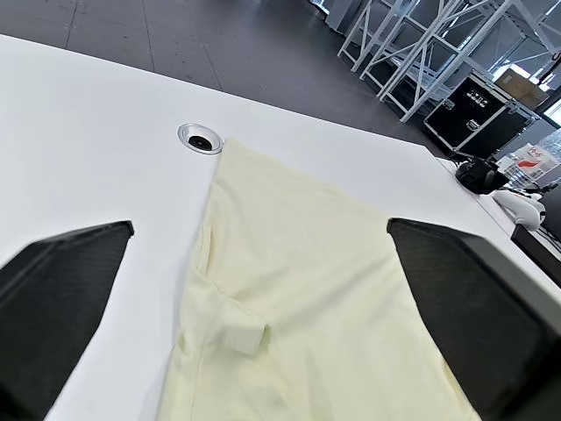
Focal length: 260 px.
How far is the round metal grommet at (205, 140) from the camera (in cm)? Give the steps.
Physical size: about 6.0 cm
Edges: (178, 130), (221, 147)
Apparent size = sqrt((221 - 178)^2 + (147 - 130)^2) = 46 px
Distance = focal length * physical size / apparent size = 260 * 6.0 / 46 = 33.9 cm
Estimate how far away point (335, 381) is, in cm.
22.6
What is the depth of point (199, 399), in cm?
18.0
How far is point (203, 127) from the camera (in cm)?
38.1
